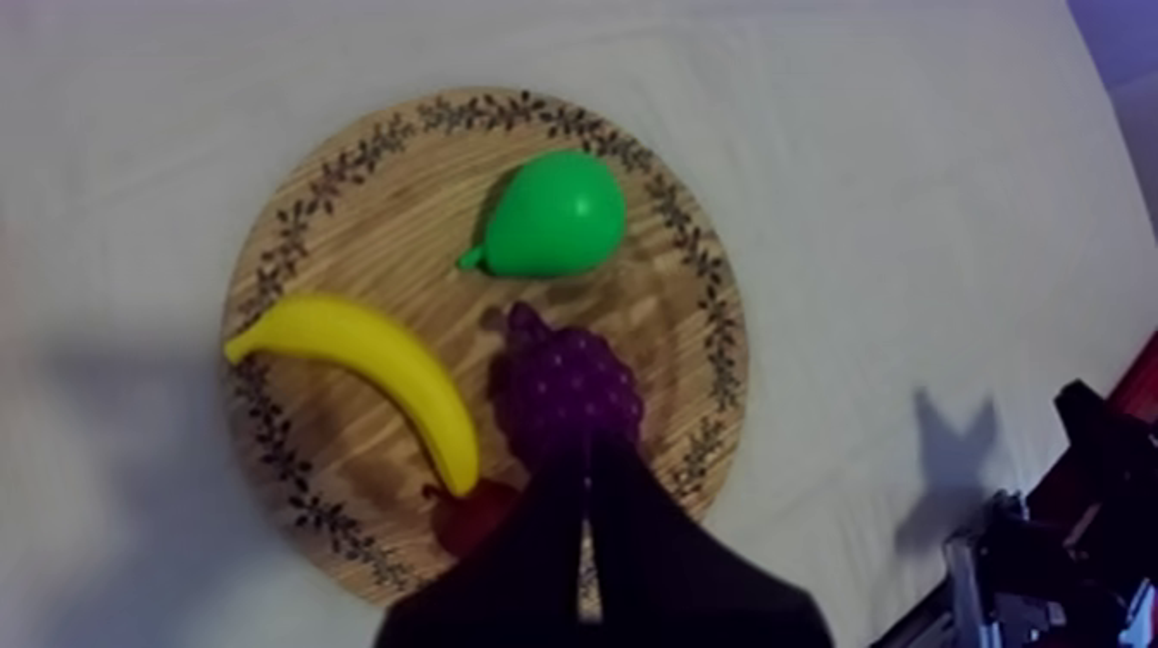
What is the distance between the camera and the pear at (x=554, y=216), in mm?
366 mm
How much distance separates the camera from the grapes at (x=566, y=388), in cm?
35.9 cm
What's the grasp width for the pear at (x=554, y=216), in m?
0.081 m
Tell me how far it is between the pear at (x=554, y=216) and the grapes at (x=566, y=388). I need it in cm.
9.5 cm
